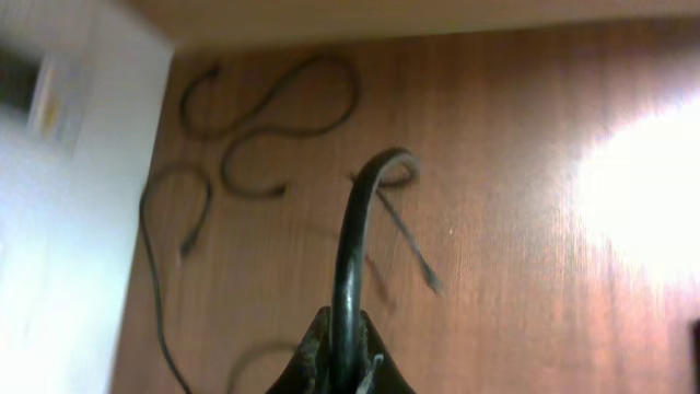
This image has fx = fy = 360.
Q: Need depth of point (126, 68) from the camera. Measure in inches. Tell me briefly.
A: The estimated depth of point (126, 68) from the camera is 20.9 in.
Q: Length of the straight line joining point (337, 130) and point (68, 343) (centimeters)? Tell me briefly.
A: As the crow flies, point (337, 130) to point (68, 343) is 47.1 cm.
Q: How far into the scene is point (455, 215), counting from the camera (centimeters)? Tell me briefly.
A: From the viewpoint of this photo, point (455, 215) is 45.5 cm away.
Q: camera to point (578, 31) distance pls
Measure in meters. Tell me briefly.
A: In this image, the depth of point (578, 31) is roughly 0.461 m.
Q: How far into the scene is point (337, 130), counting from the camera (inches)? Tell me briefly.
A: The depth of point (337, 130) is 20.5 in.
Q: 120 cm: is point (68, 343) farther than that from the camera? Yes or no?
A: No.
